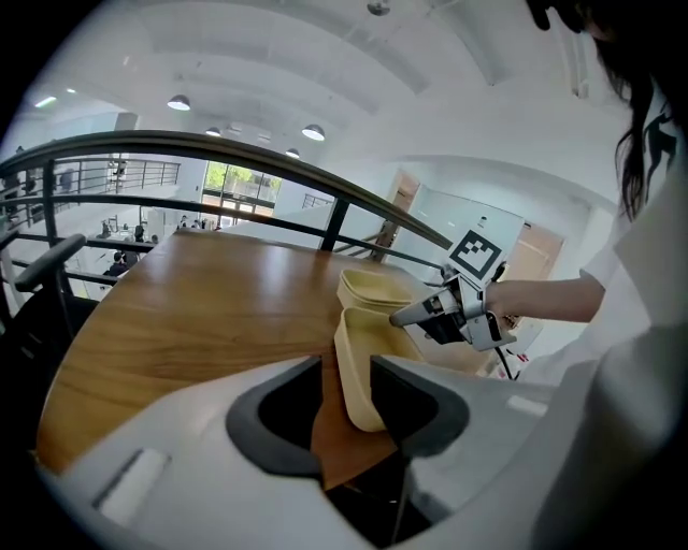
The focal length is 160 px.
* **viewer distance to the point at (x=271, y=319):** 23.1cm
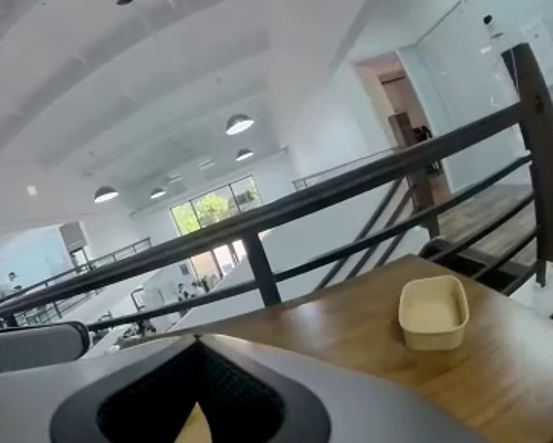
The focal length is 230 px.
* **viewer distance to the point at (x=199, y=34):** 270.7cm
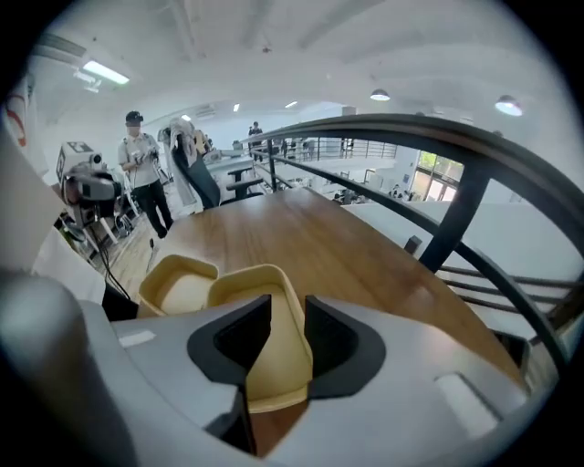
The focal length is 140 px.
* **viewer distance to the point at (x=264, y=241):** 33.4cm
